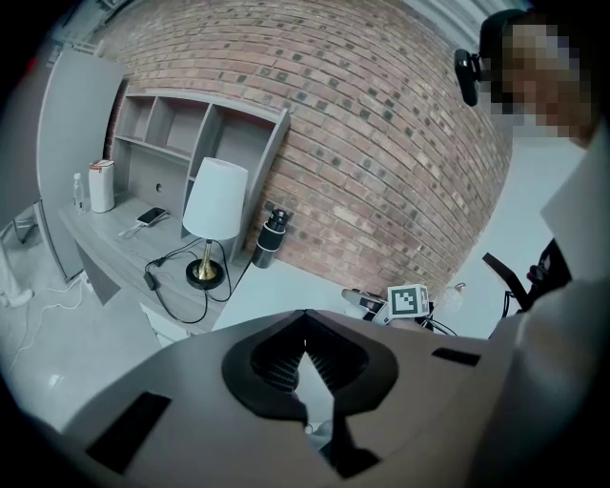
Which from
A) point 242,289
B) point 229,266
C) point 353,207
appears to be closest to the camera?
point 242,289

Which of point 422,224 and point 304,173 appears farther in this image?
point 422,224

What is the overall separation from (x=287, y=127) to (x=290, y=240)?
1.567 feet

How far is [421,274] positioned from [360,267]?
44.6cm

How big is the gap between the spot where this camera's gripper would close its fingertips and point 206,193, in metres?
0.320

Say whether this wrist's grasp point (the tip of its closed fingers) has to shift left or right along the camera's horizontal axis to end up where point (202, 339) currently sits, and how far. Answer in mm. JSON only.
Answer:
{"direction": "left", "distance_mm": 62}

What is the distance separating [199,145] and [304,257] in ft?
2.117

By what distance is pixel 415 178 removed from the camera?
0.532 m

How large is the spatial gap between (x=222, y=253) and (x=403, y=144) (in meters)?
0.924

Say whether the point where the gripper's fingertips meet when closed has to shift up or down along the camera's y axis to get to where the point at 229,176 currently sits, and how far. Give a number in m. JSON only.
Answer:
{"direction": "up", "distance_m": 0.197}

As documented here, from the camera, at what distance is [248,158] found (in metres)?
0.516

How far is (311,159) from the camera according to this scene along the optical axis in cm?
52.8

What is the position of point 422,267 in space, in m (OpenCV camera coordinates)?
(0.731, 0.163, 0.723)

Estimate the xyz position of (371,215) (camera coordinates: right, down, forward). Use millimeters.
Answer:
(310, -112, 612)

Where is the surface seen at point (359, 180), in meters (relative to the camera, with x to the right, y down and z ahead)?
(0.238, -0.251, 0.554)

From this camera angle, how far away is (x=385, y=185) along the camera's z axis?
55.4 cm

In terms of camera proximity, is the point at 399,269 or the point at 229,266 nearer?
the point at 229,266

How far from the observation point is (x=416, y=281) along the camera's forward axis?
765 millimetres

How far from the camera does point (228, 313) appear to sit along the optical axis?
1.202ft

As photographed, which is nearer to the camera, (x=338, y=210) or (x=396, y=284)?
(x=338, y=210)

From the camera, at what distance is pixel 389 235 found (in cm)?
64.8

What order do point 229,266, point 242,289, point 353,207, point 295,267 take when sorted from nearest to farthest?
point 242,289 → point 229,266 → point 353,207 → point 295,267

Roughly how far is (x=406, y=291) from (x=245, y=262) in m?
0.590

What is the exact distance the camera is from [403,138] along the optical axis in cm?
46.7

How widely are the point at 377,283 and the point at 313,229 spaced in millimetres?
510

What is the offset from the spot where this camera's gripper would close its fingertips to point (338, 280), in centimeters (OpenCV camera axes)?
(19.0, 16.6, 65.0)

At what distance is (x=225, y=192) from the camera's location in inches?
11.78
